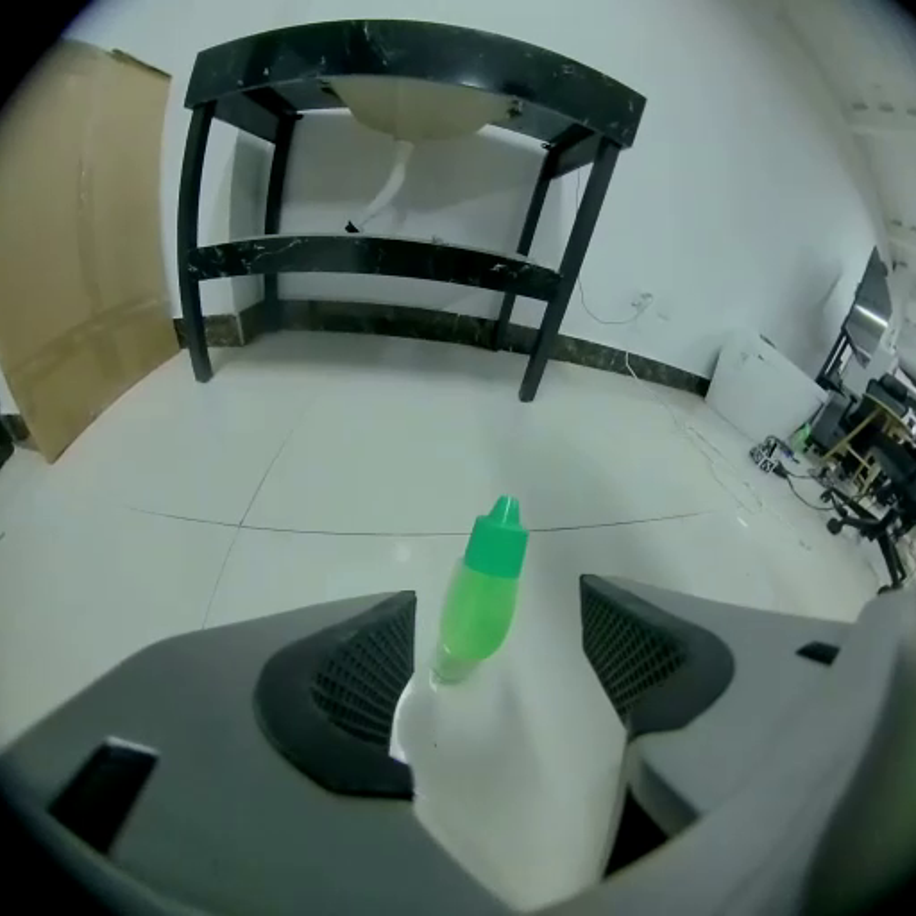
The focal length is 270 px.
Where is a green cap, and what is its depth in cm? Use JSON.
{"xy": [496, 551], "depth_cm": 12.2}
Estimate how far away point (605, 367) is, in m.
1.243
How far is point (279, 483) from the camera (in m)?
0.354
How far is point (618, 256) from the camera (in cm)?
90.1
